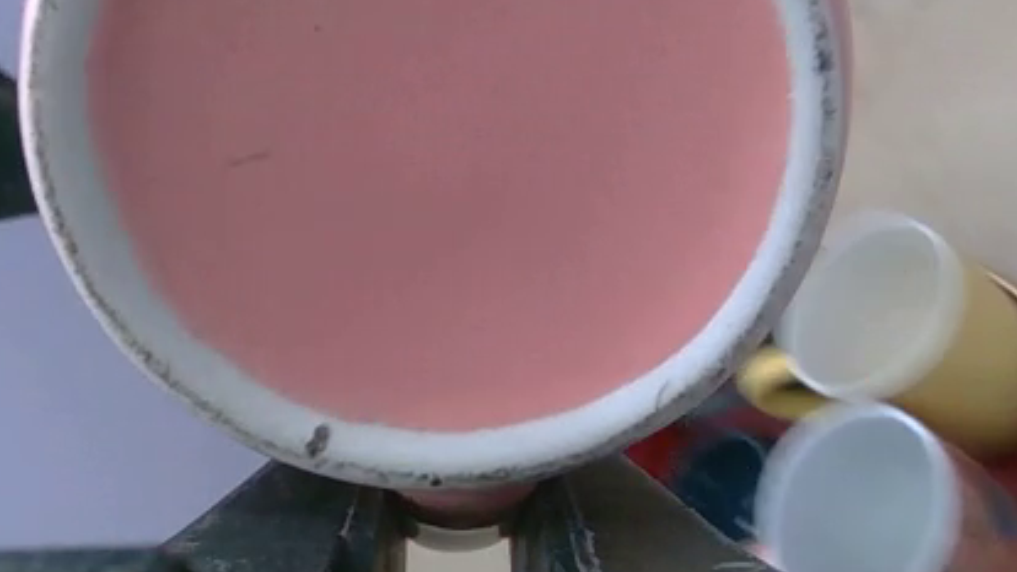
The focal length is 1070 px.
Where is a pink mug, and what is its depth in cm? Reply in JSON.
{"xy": [433, 77], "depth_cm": 7.5}
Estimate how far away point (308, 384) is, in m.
0.08
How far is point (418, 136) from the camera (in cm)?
7.7
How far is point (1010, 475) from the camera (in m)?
0.46
